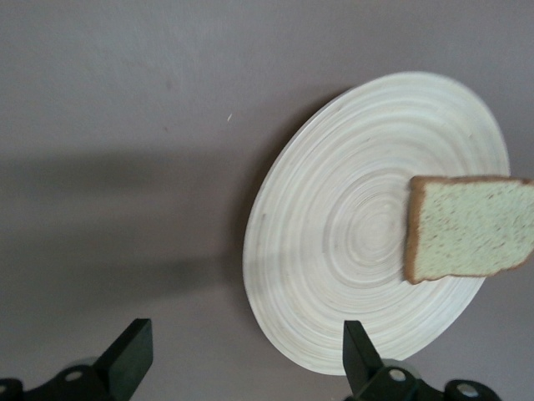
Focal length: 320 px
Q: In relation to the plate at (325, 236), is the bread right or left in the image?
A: right
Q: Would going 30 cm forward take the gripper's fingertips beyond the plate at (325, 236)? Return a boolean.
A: true
